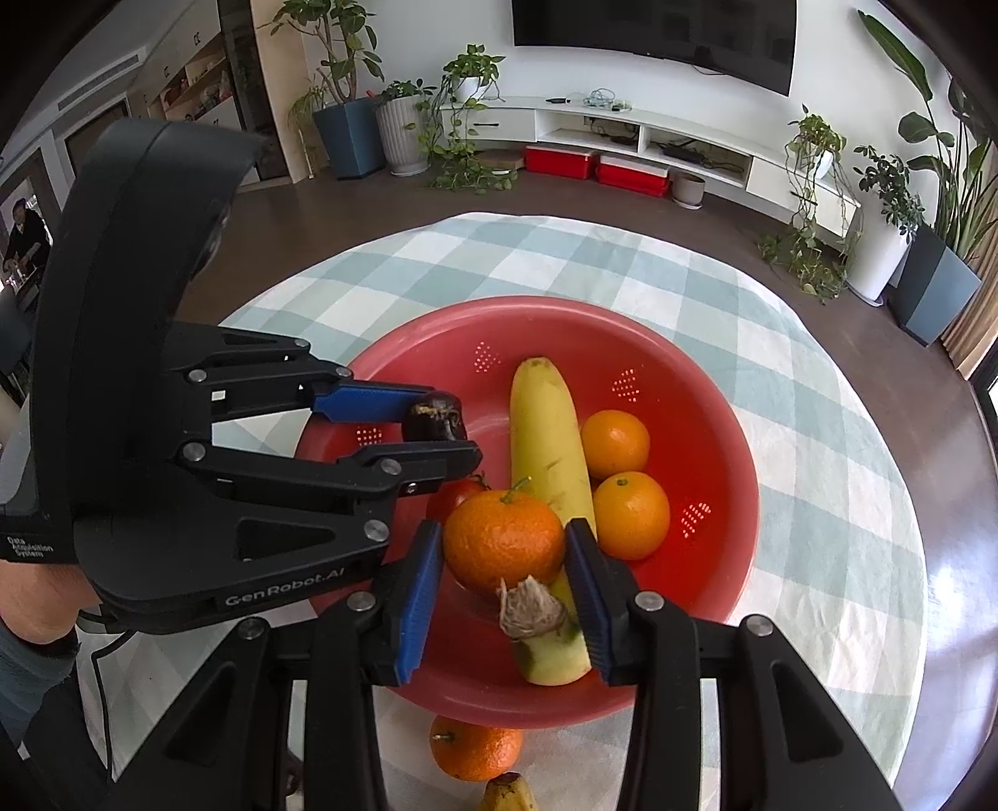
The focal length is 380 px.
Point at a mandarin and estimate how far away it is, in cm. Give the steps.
Pixel: (503, 540)
Edge pixels: (445, 552), (562, 527)
Size in pixels = √((562 − 445)² + (552 − 527)²) = 120 px
Physical size ≈ 3.4 cm
Depth = focal length × physical size / size in pixels = 380 × 3.4 / 120 = 10.8 cm
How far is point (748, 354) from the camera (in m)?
0.25
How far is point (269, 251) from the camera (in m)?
1.47
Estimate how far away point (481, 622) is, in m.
0.15
